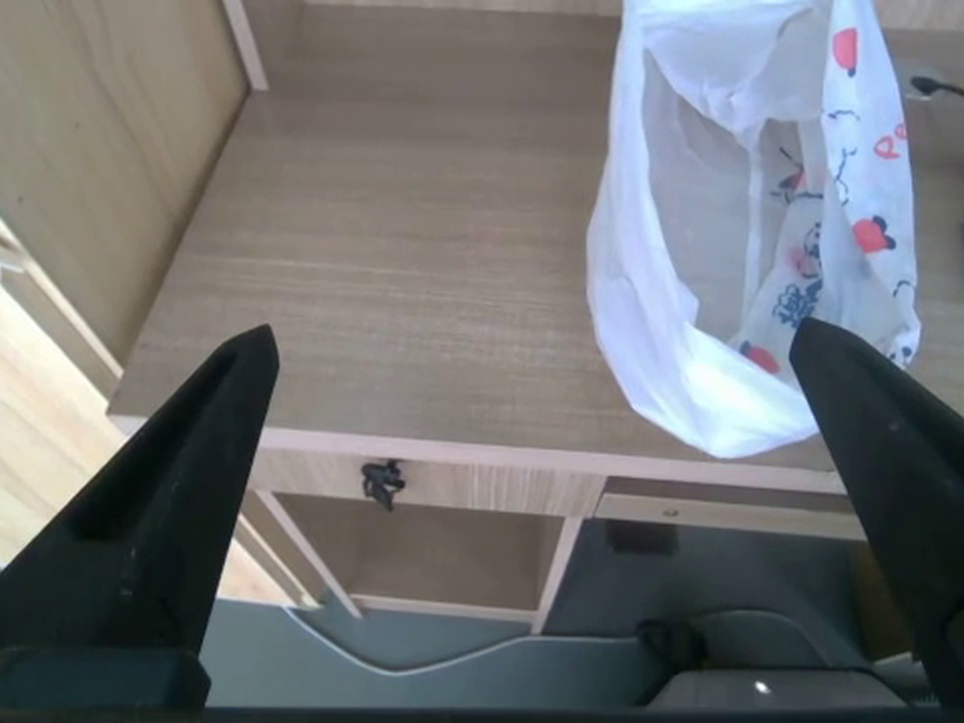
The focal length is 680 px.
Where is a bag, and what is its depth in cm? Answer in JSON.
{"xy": [752, 221], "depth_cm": 47.5}
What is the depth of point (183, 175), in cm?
48.8
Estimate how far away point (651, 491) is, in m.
0.469
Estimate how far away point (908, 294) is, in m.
0.361
